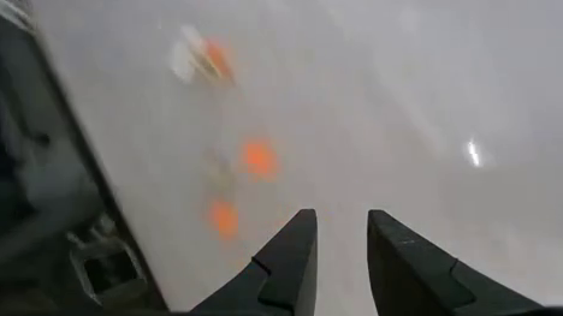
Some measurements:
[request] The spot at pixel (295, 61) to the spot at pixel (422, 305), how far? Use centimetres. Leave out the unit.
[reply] 20.3
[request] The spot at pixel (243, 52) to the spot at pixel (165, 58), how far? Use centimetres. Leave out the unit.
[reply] 8.4
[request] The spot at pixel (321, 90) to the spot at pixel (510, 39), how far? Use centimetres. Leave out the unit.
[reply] 10.5
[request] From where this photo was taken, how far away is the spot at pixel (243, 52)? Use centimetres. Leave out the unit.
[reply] 27.6
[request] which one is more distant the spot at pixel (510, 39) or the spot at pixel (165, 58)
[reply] spot at pixel (165, 58)
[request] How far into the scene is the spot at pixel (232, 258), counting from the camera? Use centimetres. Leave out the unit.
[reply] 29.0
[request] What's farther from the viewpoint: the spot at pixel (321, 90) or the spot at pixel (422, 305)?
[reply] spot at pixel (321, 90)
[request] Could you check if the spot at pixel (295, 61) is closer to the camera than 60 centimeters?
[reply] yes
